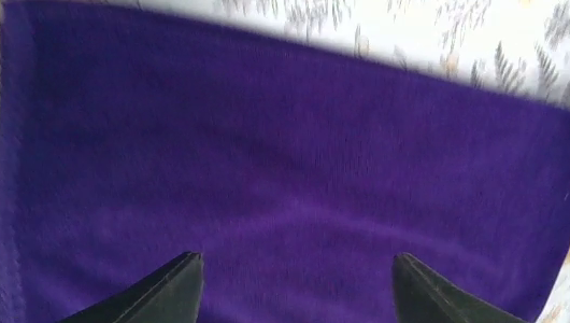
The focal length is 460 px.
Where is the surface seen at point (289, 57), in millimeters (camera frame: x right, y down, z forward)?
(2, -42, 193)

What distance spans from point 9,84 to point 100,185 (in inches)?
1.75

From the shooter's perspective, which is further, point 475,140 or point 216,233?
point 475,140

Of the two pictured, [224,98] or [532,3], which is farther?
[532,3]

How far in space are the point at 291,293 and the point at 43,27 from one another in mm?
154

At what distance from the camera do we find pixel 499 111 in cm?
25.5

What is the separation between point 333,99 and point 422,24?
2.23 inches

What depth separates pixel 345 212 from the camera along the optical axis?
0.759ft

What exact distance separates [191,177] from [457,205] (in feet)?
0.521

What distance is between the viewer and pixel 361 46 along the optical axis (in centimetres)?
20.9

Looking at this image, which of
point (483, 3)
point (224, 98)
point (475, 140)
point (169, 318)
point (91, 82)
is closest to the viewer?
point (169, 318)

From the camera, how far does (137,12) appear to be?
162 mm

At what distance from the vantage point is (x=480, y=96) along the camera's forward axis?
0.243 m

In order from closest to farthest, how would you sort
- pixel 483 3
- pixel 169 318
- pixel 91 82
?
1. pixel 169 318
2. pixel 91 82
3. pixel 483 3

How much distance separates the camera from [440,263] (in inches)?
10.69

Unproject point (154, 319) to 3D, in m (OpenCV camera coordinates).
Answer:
(-0.029, 0.035, 0.101)

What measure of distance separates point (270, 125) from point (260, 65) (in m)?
0.026

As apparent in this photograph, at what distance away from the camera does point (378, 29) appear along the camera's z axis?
8.26 inches

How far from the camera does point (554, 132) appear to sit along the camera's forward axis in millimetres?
282

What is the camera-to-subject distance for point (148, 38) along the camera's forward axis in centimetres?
16.6

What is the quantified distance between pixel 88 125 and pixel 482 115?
0.642 ft

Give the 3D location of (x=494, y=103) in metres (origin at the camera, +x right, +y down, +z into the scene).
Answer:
(0.114, -0.031, 0.251)

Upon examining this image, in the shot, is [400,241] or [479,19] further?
[400,241]
